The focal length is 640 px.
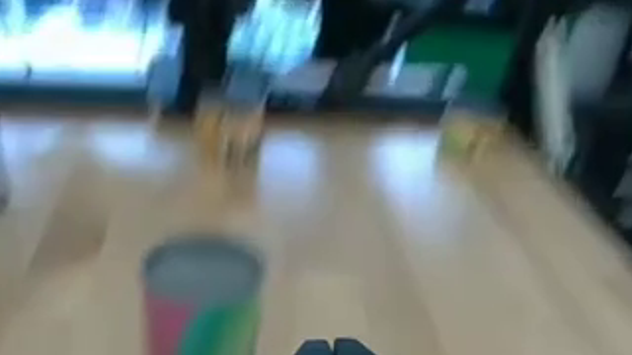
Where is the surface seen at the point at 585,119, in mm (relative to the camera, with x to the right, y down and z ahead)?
(319, -67, 801)

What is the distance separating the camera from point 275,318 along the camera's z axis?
0.418 metres

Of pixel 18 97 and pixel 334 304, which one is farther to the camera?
pixel 18 97

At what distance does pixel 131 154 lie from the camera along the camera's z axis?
621 mm

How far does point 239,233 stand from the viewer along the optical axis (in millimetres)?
510

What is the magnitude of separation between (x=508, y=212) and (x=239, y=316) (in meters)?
0.351

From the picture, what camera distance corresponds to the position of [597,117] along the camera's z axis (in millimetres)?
802

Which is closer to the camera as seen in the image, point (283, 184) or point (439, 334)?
point (439, 334)

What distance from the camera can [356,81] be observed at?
2.436ft

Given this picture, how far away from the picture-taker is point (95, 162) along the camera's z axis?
23.64 inches

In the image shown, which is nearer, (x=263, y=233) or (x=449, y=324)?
(x=449, y=324)

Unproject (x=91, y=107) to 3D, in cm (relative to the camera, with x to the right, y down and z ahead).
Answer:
(-25.6, -7.9, 72.2)

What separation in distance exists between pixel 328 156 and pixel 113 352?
341 mm

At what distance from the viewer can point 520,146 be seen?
0.736 meters

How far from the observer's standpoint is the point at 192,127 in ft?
2.280

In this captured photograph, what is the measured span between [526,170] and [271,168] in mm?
264

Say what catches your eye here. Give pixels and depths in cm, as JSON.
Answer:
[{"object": "red-and-green can", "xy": [204, 328], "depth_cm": 30.1}]

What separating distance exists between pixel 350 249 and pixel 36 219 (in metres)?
0.253
